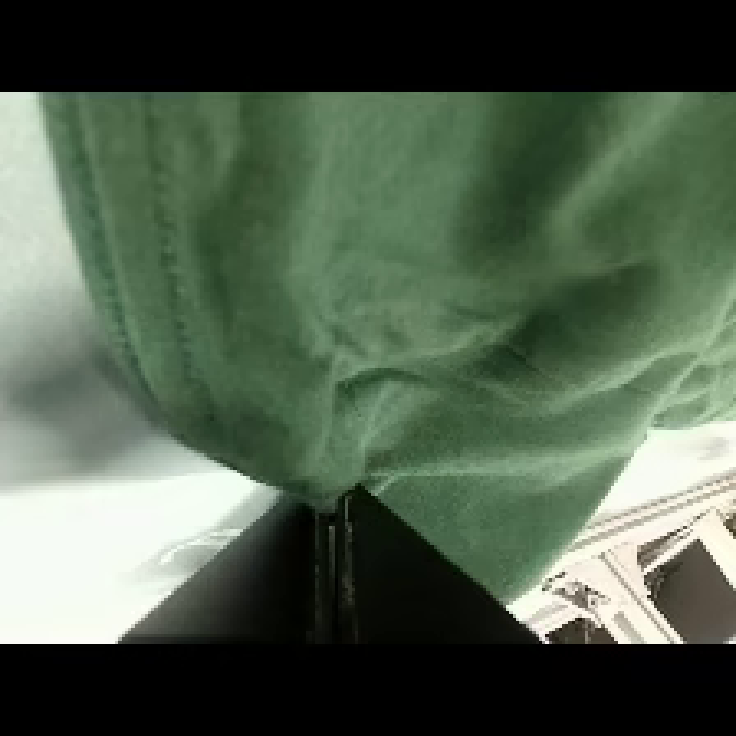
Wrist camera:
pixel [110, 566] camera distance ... 6.2 in
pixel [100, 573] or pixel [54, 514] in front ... Pixel [54, 514]
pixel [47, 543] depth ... 5.5 in
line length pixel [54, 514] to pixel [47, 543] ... 0.4 in
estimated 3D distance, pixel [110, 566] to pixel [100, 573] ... 0.1 in
